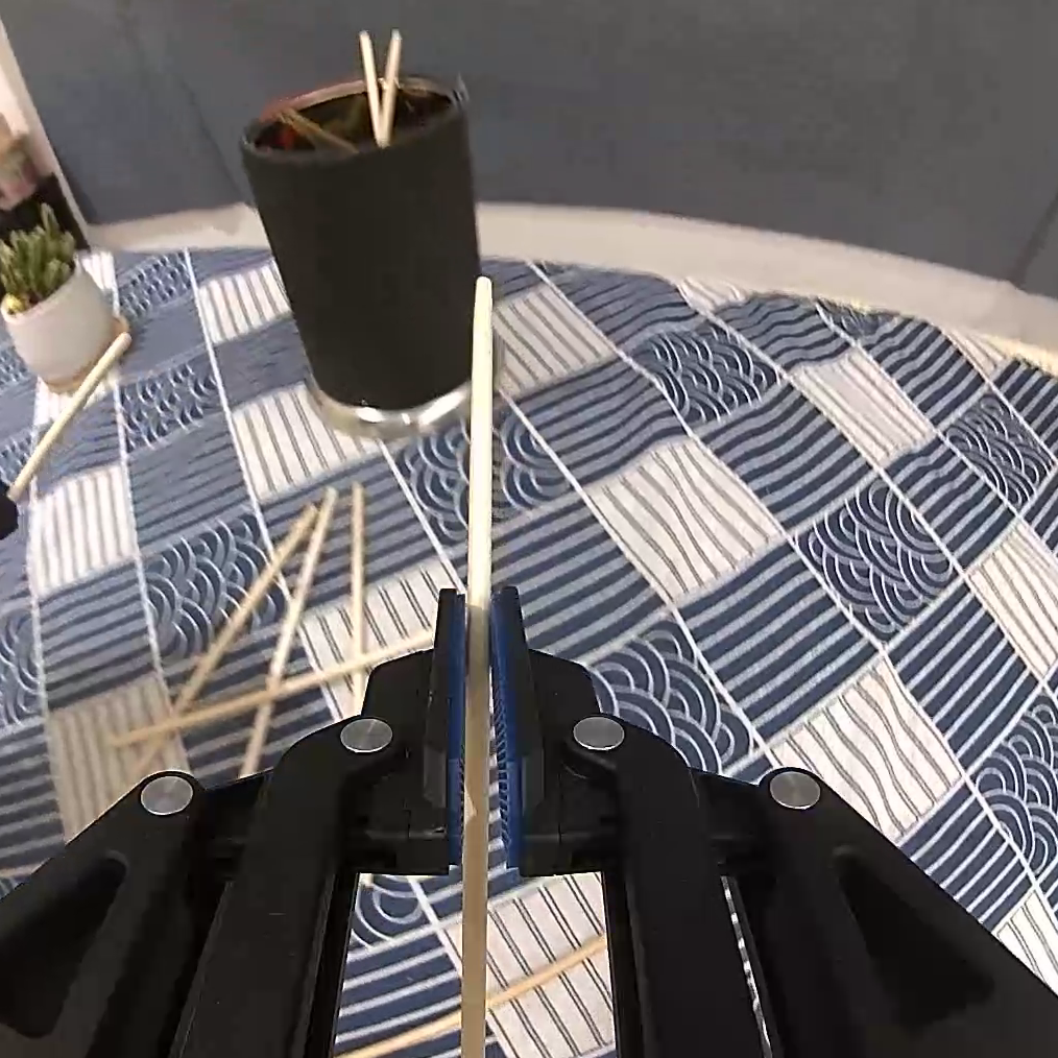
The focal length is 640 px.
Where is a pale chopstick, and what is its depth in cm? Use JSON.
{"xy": [329, 502], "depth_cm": 32.4}
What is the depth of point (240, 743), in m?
0.25
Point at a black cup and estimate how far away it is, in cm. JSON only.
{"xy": [369, 229], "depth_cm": 26.0}
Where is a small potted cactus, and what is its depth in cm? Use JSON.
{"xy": [56, 313], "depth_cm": 36.9}
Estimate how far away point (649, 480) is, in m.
0.31
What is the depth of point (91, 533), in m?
0.33
